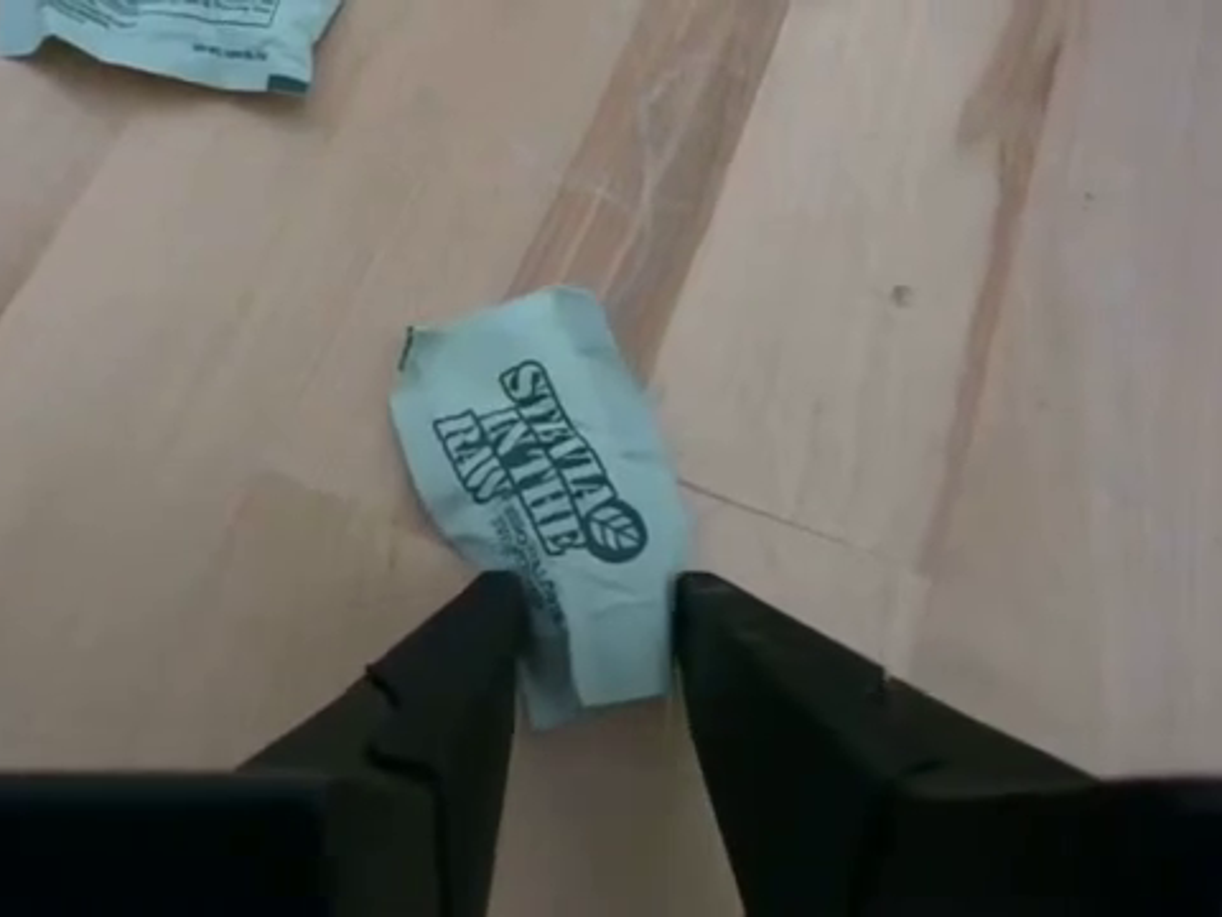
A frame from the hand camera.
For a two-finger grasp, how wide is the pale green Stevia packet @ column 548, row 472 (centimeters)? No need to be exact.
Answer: ~3 cm
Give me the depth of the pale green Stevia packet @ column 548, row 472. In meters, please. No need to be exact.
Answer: ~0.11 m
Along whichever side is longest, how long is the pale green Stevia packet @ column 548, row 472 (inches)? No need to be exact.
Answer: ~2 in
